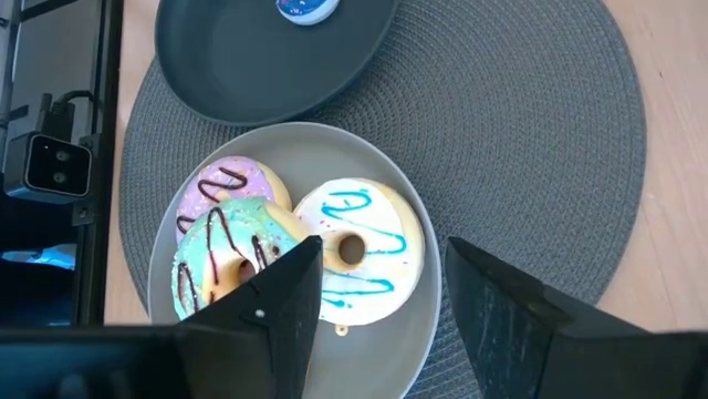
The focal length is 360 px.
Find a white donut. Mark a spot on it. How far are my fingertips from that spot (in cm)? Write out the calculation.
Where the fingertips would meet: at (388, 261), depth ≈ 10.9 cm
White donut: at (352, 206), depth ≈ 19.9 cm
Forward = object depth - fingertip depth = 19.9 - 10.9 = 9.0 cm
Right of the fingertips ≈ -1.1 cm
Down from the fingertips ≈ -1.5 cm
Total distance = sqrt(forward^2 + right^2 + down^2) = sqrt(9.0^2 + (-1.1)^2 + (-1.5)^2) = 9.2 cm
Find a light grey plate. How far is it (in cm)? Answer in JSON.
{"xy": [367, 364], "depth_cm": 21.3}
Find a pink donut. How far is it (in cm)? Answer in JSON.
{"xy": [237, 177], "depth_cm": 22.4}
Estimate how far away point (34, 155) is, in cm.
26.7
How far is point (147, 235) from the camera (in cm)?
28.2
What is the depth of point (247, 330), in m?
0.056
